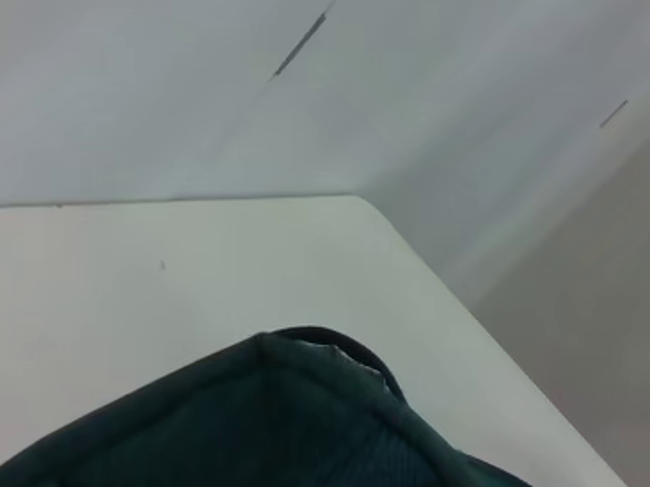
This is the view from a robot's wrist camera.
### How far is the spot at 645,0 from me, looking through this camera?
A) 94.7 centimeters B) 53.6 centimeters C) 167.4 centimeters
A

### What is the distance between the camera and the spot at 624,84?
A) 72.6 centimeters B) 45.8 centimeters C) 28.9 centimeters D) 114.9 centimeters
D

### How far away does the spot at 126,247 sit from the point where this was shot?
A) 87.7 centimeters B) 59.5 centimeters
B

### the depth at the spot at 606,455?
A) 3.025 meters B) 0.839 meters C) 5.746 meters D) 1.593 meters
D

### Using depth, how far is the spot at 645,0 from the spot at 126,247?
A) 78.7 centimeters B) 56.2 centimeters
B

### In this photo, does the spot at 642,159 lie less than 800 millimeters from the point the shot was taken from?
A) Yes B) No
B

